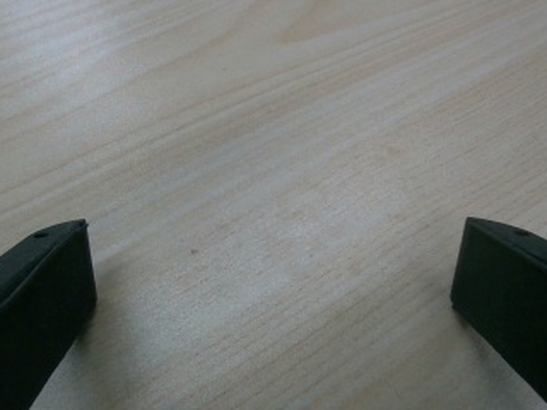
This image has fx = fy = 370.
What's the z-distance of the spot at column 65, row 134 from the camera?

11.7 centimetres

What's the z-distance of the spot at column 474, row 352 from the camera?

9.9 centimetres

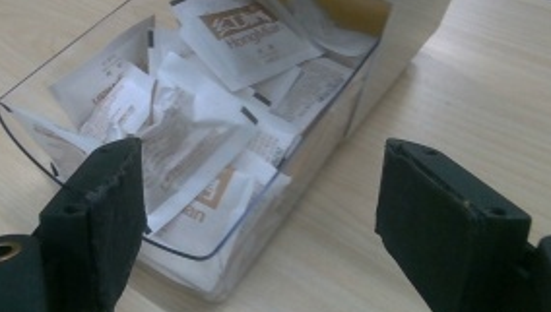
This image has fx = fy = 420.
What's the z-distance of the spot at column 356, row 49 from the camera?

22.0 centimetres

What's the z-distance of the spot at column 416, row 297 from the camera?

20.9 centimetres

